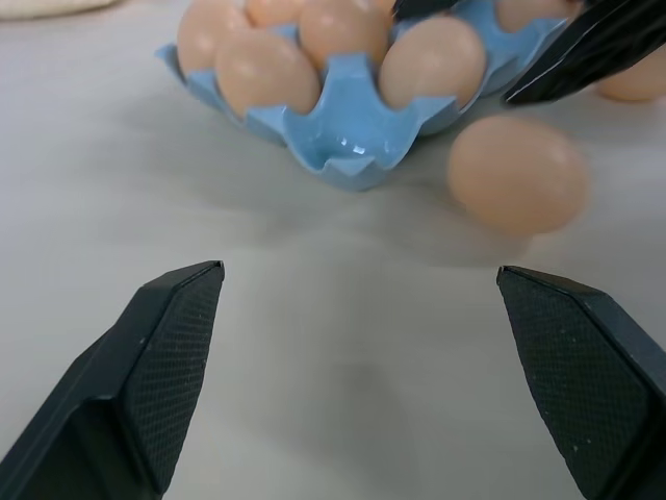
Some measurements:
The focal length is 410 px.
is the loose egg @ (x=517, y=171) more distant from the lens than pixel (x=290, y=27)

No.

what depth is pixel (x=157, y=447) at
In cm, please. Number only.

6.5

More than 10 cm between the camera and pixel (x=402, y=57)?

Yes.

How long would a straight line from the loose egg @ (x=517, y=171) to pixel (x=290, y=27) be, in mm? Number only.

120

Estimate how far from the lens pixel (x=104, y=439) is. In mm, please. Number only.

57

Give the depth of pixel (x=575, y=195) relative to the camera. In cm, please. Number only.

12.6

